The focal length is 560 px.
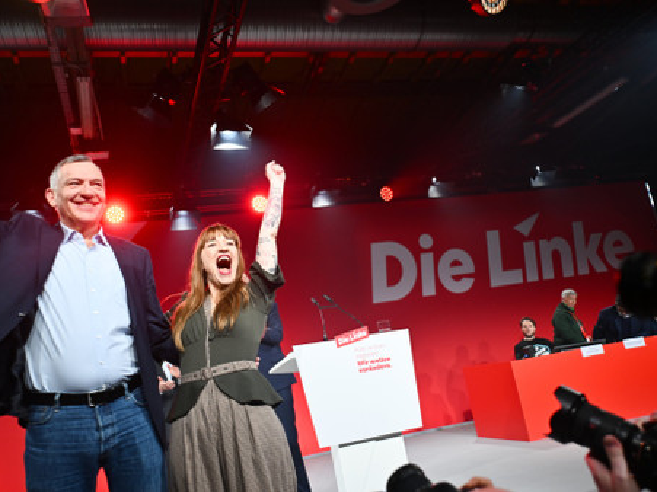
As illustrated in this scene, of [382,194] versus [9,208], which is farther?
[382,194]

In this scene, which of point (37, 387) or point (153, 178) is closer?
point (37, 387)

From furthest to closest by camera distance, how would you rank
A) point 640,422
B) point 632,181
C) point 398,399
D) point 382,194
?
point 632,181, point 382,194, point 398,399, point 640,422

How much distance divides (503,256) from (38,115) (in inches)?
251

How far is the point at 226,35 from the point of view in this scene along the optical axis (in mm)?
4636

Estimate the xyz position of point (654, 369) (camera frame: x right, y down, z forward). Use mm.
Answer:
(3413, 1292, 6112)

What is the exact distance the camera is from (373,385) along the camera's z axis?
290cm

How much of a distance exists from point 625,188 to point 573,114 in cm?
251

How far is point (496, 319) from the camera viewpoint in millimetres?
7791

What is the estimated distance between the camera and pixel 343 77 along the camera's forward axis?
283 inches

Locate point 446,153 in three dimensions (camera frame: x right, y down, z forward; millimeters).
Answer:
(1715, -1352, 8325)

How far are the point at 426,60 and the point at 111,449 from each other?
6.40 metres

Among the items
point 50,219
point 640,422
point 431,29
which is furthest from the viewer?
point 50,219

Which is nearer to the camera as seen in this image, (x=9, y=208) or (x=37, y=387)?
(x=37, y=387)

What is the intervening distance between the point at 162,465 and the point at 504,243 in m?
7.24

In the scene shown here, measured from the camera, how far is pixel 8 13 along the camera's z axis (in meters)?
4.26

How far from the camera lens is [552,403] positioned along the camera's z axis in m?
5.71

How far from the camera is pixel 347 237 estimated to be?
7.39 metres

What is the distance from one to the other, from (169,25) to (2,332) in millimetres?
3796

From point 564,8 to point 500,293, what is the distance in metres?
3.72

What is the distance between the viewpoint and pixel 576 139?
912 cm

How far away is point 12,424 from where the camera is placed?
5.61 meters

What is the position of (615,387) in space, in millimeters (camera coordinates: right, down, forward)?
(2888, 1434, 5857)
